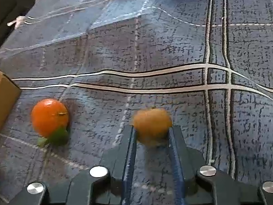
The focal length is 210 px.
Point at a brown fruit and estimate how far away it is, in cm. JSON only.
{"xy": [152, 125], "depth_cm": 11.4}
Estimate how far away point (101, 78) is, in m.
0.188
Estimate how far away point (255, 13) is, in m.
0.174
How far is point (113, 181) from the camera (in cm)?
7.4
